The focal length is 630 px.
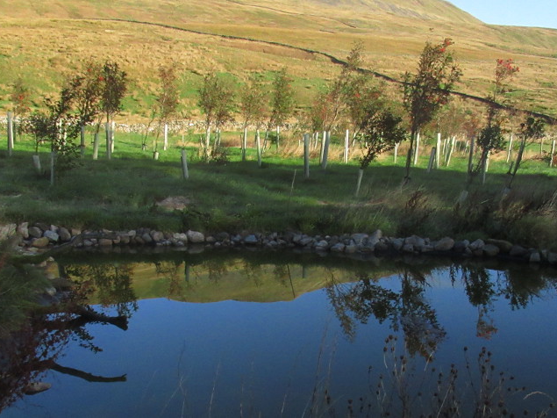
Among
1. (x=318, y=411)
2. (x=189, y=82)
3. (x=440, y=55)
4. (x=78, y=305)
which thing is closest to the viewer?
(x=318, y=411)

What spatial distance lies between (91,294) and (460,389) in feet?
17.4

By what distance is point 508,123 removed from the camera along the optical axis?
46.1m

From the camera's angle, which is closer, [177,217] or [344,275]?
[344,275]

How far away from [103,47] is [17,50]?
7.47m

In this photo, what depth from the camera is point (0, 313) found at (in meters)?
6.41

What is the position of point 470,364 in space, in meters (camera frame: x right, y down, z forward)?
(2.00, 1.62, 6.50)

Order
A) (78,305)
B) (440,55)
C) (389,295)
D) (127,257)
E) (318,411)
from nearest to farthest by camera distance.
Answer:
(318,411), (78,305), (389,295), (127,257), (440,55)

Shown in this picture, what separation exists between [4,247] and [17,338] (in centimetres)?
224

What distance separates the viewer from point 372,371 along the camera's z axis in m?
6.29

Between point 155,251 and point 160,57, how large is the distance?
1937 inches

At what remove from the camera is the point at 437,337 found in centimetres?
737

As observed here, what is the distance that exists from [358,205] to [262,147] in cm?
1341

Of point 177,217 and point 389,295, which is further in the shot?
point 177,217

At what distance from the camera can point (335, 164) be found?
2121 centimetres

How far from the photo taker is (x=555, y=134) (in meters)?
40.3

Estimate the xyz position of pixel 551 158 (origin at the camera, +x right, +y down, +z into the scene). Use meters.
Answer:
(11.16, -2.06, 25.41)

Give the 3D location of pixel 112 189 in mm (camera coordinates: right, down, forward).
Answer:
(-3641, -434, 14001)

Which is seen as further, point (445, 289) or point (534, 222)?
point (534, 222)

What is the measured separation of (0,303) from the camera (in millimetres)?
6483

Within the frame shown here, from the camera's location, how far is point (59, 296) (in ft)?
26.8

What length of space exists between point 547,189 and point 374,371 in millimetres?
10386

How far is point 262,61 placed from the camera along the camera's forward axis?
62747 millimetres
